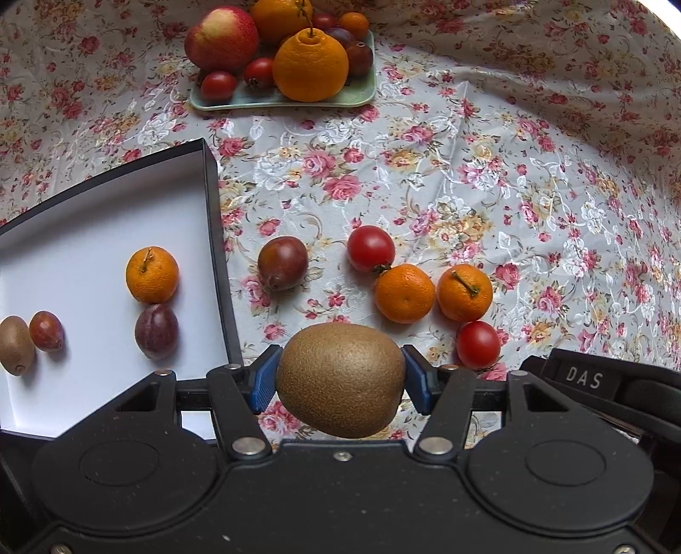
Prompt: Need the closer of pixel (173, 222) and pixel (366, 93) to the camera. Return JSON.
Response: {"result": "pixel (173, 222)"}

Prompt: Say the depth of pixel (546, 53). I need it in meters. Return JSON.
Response: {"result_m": 0.233}

Prompt: i need the depth for pixel (401, 261)
I need it in meters. Return JSON.
Response: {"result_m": 0.237}

